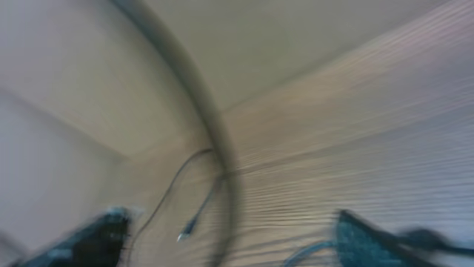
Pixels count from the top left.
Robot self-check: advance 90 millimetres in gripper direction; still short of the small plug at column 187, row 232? yes
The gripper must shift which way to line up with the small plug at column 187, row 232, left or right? Looks like left.
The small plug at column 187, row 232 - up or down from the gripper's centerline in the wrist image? Nudge it down.
